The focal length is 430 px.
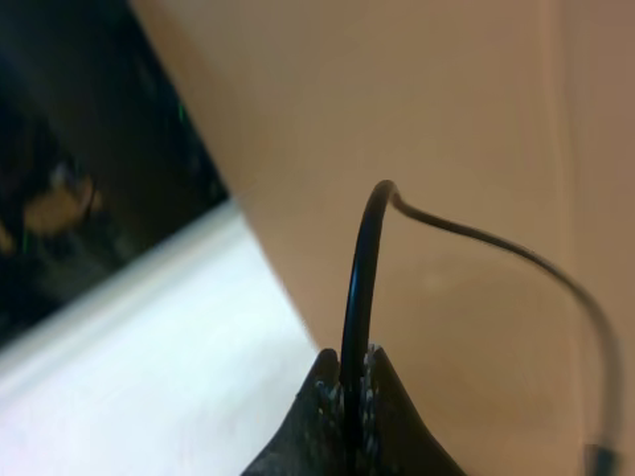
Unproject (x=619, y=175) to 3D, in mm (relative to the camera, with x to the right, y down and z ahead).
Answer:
(153, -32, 208)

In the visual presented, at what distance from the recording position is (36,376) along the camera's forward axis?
0.466 metres

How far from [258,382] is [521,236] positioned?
1.612 feet

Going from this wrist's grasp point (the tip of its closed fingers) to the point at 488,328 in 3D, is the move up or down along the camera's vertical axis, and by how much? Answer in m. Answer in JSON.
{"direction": "down", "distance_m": 0.041}

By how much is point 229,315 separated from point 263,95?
329mm

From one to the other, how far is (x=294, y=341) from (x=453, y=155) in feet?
1.575

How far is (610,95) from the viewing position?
0.637 feet

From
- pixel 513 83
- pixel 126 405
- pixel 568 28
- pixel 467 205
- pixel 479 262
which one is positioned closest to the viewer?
pixel 568 28

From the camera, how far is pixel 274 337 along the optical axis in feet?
2.152

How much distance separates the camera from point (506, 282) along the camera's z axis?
306mm

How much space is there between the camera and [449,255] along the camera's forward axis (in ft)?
1.085

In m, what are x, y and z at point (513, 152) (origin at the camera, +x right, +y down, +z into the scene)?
(0.113, -0.049, 0.241)

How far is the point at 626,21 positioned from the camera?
17.5cm

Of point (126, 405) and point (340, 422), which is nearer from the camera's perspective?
point (340, 422)

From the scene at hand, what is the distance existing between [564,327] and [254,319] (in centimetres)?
43.0

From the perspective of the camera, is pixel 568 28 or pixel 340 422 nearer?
pixel 340 422

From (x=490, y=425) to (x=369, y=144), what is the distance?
0.328 meters

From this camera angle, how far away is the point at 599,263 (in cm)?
24.4

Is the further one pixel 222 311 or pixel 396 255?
pixel 222 311

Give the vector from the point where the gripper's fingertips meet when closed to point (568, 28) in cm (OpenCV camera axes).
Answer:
(11.1, -13.2, 9.6)

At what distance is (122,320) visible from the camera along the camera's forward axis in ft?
1.676

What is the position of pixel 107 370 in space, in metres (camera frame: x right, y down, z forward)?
(-0.242, 0.154, 0.509)

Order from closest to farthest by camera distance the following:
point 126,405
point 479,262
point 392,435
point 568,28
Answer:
point 392,435, point 568,28, point 479,262, point 126,405

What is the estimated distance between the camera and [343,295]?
0.506 metres

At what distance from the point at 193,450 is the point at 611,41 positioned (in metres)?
0.640

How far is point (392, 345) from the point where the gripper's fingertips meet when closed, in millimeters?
418

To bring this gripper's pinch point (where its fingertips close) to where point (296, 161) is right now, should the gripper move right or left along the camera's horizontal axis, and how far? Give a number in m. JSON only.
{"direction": "left", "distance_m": 0.023}
